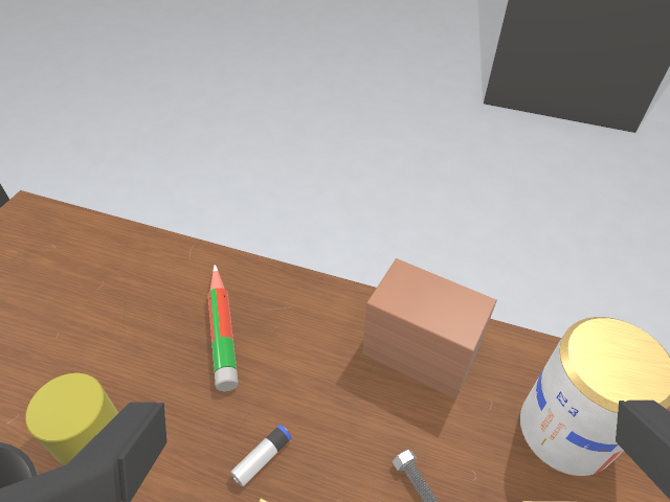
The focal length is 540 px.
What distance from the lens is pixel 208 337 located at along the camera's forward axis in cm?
49.0

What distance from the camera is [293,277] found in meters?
0.538

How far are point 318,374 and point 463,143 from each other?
146.8 centimetres

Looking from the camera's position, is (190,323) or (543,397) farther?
(190,323)

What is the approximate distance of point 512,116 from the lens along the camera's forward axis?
74.64 inches

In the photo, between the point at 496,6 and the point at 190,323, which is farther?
the point at 496,6

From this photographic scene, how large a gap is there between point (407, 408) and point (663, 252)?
1327mm

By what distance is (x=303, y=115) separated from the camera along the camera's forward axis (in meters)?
1.889

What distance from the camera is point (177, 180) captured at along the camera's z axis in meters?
1.654

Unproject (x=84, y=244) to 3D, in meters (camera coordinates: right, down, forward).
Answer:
(-0.262, -0.007, 0.566)

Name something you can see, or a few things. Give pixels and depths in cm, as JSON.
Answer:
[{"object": "cylinder", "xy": [68, 414], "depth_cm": 38.5}, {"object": "bolt", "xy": [414, 475], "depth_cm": 39.8}, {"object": "can", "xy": [592, 392], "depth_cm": 33.7}, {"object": "marker", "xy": [222, 336], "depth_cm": 46.9}, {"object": "block", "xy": [425, 326], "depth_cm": 40.7}, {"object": "battery", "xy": [261, 455], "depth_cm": 40.5}]

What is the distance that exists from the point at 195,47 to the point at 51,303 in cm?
193.0

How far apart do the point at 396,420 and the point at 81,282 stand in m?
0.331

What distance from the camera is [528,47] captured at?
175.1 centimetres

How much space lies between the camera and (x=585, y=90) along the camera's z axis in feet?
5.865

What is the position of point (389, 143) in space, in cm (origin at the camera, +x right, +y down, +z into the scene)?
(18.1, -35.4, 178.5)

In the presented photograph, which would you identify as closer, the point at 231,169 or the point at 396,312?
the point at 396,312

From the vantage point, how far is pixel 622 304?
4.430ft
